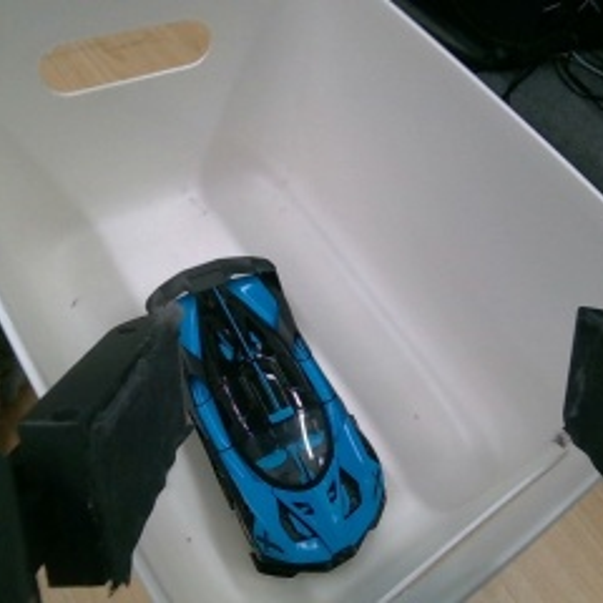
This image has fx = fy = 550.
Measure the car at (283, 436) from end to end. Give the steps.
Physical size ≈ 14.7 cm
Endpoints: (207, 264), (338, 560)
Size in the image = sqrt((338 - 207)^2 + (560 - 264)^2) = 324 px
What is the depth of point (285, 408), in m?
0.232
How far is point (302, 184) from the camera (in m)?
0.342
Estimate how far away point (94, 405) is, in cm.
6.5
